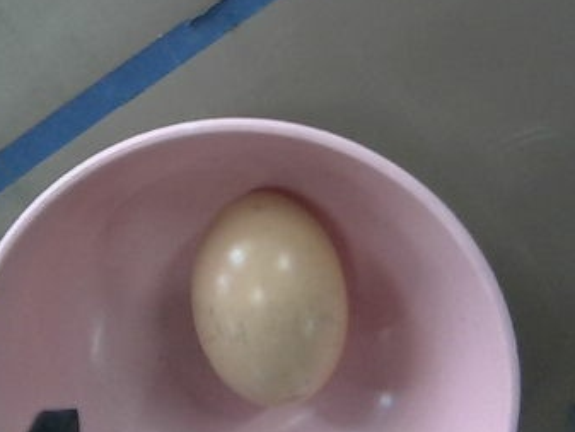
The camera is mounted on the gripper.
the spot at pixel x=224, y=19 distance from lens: 22.9 centimetres
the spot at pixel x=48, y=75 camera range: 23.0 centimetres
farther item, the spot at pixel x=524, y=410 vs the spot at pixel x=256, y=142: the spot at pixel x=524, y=410
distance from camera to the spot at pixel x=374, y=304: 23.5 centimetres
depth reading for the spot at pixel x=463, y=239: 18.8 centimetres
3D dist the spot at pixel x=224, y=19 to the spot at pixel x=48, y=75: 5.5 centimetres
